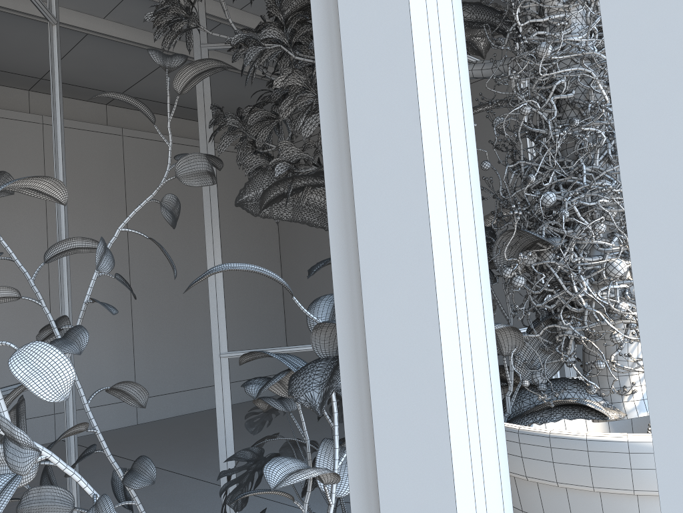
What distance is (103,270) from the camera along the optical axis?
1.13 metres

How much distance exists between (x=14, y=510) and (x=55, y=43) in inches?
151

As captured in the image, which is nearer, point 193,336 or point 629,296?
point 629,296

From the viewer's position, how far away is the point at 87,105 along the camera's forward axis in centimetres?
802

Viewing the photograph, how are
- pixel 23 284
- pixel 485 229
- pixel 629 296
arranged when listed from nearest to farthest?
1. pixel 629 296
2. pixel 485 229
3. pixel 23 284

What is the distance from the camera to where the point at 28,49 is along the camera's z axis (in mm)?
6408

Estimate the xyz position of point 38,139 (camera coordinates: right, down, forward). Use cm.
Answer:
(-364, -140, 709)

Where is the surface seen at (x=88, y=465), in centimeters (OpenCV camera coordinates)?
(-236, 195, 553)

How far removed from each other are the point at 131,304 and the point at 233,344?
167cm

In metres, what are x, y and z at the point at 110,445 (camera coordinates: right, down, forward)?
(-2.48, 2.03, 6.35)

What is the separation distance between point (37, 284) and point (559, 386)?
705 centimetres

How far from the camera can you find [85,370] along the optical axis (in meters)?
7.16

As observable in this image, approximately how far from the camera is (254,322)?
29.5 ft

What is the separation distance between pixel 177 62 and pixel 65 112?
24.2 ft

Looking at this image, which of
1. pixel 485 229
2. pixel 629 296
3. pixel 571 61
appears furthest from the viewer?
pixel 485 229

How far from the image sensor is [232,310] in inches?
344

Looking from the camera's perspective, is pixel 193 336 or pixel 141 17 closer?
pixel 141 17

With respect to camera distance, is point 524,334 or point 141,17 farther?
point 141,17

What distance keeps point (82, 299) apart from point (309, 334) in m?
3.27

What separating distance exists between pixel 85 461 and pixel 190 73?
5.48 m

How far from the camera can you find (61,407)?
6926 millimetres

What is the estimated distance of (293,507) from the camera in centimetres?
390

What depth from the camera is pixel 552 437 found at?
2.75 ft
